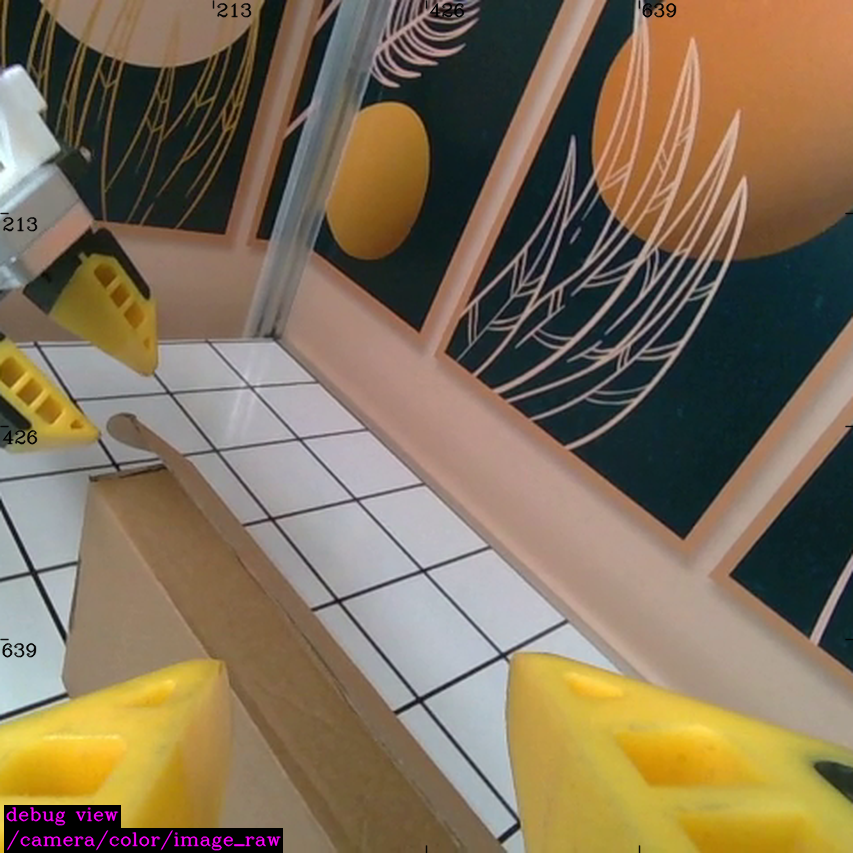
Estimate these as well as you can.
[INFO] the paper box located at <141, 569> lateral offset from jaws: 4 in left
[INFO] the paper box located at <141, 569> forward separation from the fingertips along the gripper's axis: 7 in
